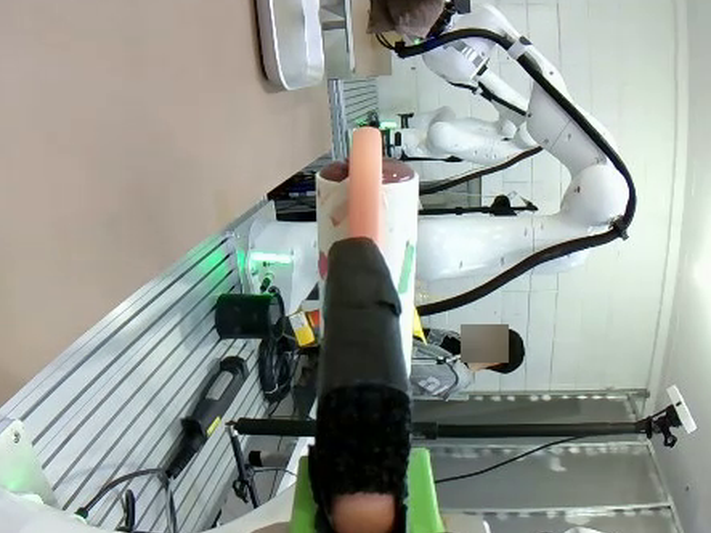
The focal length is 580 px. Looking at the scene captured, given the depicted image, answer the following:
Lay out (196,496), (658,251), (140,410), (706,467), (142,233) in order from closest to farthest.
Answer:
(142,233)
(140,410)
(196,496)
(706,467)
(658,251)

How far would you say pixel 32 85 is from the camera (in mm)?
336

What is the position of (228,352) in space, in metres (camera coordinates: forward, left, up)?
(0.988, 0.222, -0.147)

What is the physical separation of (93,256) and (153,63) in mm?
199

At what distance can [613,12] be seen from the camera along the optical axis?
3510 mm

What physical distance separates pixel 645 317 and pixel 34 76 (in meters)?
4.527

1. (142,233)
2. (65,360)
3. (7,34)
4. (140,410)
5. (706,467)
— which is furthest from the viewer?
(706,467)

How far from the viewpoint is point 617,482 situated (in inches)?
135.02

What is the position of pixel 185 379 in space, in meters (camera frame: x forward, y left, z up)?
(0.829, 0.256, -0.165)

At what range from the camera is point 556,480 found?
11.439ft

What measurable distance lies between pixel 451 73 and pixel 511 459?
3.220m

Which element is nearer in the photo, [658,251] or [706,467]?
[706,467]

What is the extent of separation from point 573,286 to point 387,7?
3704mm

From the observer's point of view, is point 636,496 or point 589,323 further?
point 589,323

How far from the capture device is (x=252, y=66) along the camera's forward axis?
74.9 cm

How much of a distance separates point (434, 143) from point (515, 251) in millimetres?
1189

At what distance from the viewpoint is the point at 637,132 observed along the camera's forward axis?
3714mm

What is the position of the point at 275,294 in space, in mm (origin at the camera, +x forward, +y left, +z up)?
(1004, 140, -48)

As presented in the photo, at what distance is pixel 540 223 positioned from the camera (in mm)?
1022

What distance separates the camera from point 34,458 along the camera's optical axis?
0.479 meters

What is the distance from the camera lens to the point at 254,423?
0.756 m

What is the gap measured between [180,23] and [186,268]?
1.332 feet

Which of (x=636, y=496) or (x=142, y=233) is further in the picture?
(x=636, y=496)
